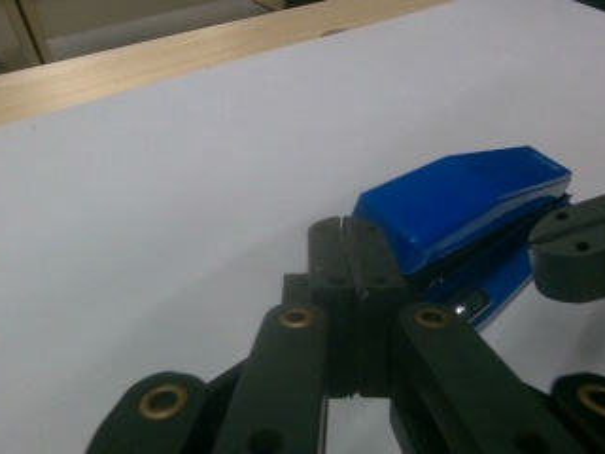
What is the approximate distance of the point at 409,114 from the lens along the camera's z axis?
10.02 inches

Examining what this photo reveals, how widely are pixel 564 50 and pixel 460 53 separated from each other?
0.099 meters

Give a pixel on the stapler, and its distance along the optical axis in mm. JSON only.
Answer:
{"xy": [467, 193], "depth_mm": 119}

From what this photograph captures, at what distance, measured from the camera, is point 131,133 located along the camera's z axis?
21.8 cm

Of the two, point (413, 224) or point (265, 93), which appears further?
point (265, 93)

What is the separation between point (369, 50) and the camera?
12.20 inches

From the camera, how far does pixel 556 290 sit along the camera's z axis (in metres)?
0.112

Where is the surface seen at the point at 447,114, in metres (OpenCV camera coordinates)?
(0.091, -0.071, 0.258)

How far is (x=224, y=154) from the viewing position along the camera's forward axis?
0.213 m

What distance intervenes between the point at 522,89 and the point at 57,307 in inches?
12.23

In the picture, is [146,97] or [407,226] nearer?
[407,226]

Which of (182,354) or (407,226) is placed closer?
(407,226)

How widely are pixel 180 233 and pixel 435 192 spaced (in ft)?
0.356

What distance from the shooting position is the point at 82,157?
20.2 centimetres

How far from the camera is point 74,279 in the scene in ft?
0.511

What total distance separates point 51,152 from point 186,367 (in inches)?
5.38

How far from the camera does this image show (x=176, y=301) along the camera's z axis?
0.504 ft

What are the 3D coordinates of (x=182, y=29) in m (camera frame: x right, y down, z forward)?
(-0.413, -0.679, 1.404)
